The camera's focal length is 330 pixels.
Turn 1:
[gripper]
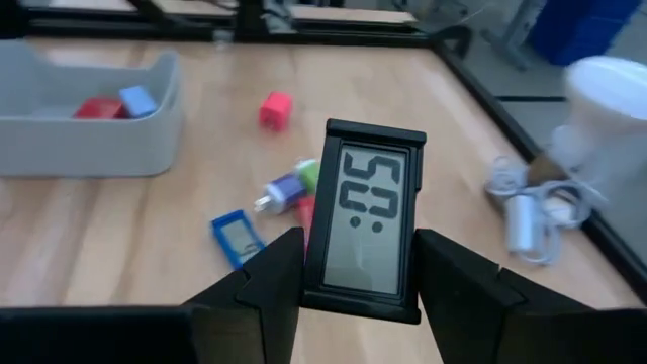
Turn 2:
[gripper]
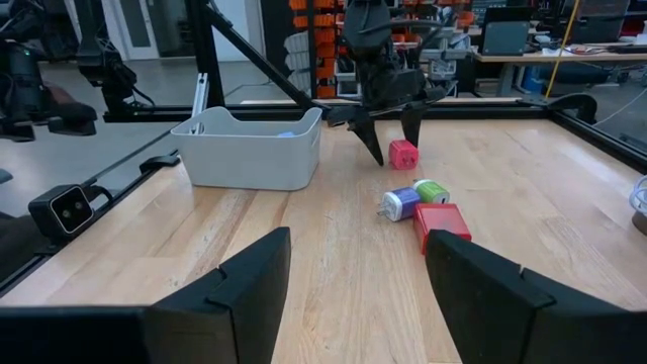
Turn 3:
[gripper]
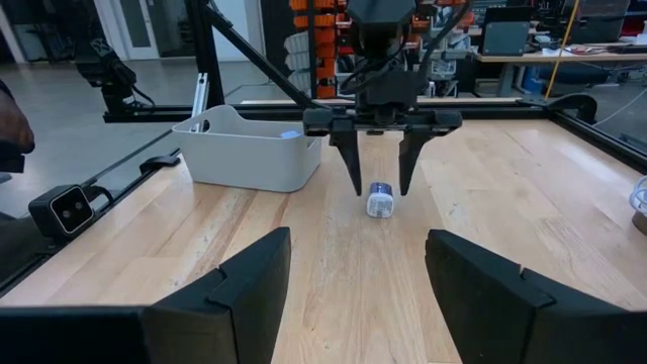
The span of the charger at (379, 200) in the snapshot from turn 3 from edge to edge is 32 millimetres.
